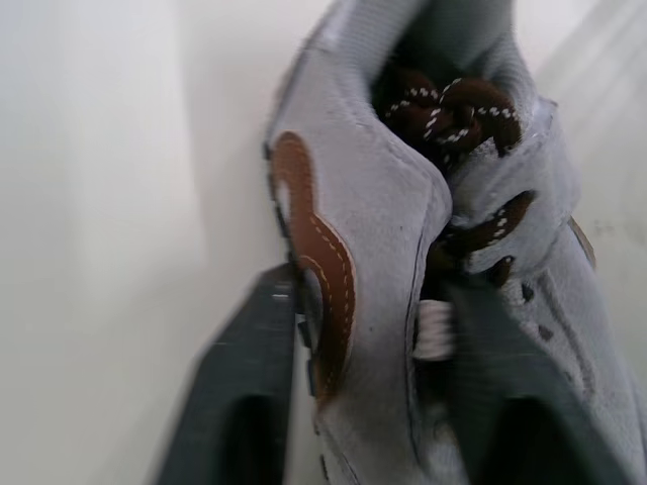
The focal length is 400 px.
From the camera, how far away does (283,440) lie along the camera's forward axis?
6.3 centimetres

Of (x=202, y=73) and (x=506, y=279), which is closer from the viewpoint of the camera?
(x=506, y=279)

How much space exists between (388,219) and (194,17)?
106mm

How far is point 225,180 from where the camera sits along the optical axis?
0.379 feet

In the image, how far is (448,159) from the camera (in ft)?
0.272

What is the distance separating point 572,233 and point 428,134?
0.135ft

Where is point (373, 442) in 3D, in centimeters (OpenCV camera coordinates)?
(0.9, 3.9, 7.6)

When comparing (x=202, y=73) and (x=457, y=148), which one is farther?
(x=202, y=73)

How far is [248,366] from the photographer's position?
2.47 inches

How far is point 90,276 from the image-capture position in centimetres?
10.1

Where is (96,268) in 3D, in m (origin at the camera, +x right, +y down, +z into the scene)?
(-0.059, 0.007, 0.102)

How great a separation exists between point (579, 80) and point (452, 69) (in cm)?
10.5

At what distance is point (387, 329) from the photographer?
0.242 ft

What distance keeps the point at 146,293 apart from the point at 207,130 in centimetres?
5.1

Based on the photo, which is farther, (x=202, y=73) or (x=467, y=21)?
(x=202, y=73)

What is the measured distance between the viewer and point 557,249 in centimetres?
8.7

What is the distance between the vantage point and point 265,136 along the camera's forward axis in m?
0.121

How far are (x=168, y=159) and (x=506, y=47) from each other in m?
0.091

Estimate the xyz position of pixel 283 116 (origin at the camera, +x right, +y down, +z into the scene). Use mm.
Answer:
(-9, -27, 85)

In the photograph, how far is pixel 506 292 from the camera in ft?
0.288

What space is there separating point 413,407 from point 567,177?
0.058 m
